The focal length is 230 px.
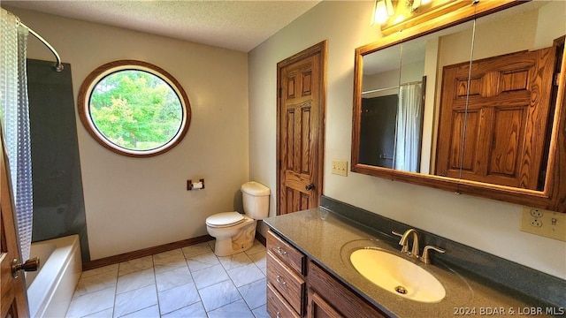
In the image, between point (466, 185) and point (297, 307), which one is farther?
point (297, 307)

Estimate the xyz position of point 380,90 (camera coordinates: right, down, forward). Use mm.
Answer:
(579, -406, 1381)

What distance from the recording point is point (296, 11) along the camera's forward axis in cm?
193

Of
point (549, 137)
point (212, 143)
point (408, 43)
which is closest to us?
point (549, 137)

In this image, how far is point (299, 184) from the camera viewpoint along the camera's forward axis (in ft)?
7.09

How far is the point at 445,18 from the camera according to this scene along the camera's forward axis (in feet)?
3.43

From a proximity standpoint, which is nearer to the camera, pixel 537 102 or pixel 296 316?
pixel 537 102

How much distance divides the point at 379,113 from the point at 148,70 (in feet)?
7.61

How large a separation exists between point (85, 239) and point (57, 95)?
137cm

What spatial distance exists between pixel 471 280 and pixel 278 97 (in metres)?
1.98

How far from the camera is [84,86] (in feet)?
7.02

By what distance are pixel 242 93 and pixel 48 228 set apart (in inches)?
91.7

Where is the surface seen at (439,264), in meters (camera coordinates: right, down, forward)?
(0.75, 0.51, 1.12)

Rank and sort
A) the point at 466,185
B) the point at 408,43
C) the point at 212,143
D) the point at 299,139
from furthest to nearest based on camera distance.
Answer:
the point at 212,143
the point at 299,139
the point at 408,43
the point at 466,185

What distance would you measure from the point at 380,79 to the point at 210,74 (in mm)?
2024

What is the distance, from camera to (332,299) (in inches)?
42.7

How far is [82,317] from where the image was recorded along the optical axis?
5.67 ft

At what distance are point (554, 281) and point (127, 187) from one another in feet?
10.0

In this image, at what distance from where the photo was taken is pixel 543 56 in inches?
32.4

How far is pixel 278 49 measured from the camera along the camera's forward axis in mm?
2332

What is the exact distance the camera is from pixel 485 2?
3.04 ft

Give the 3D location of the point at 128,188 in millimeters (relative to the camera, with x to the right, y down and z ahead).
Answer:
(-1615, 310, 2438)

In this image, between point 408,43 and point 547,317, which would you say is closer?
point 547,317
